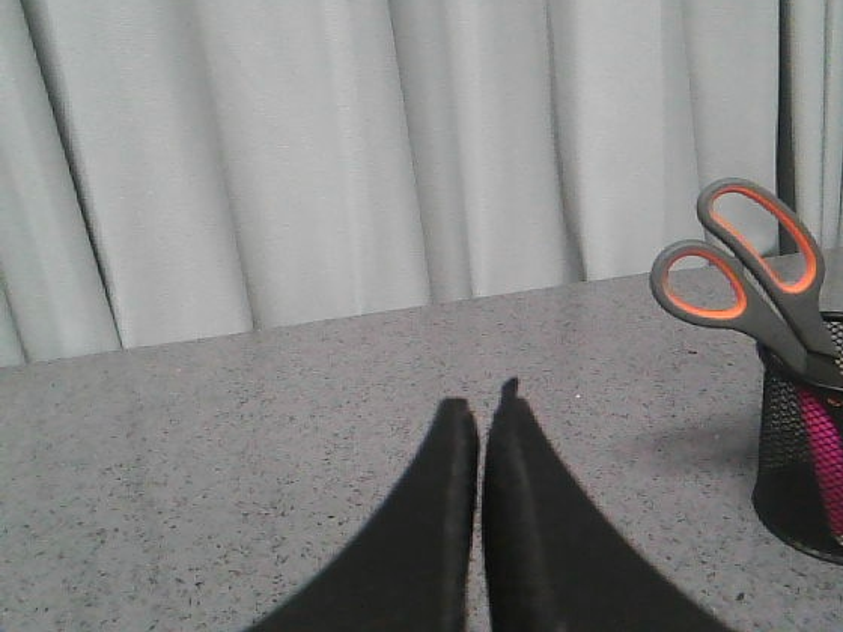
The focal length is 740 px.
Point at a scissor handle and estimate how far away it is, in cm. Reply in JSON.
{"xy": [794, 297], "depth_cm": 35.4}
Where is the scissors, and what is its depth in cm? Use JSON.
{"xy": [794, 331], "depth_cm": 36.3}
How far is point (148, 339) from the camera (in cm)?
62.5
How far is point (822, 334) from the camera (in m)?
0.361
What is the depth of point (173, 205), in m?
0.593
